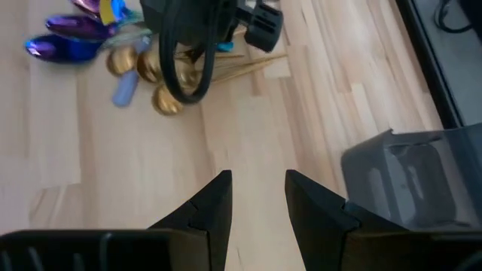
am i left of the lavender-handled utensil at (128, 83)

No

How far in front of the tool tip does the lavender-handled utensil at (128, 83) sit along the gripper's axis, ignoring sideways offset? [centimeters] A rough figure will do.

About 19 centimeters

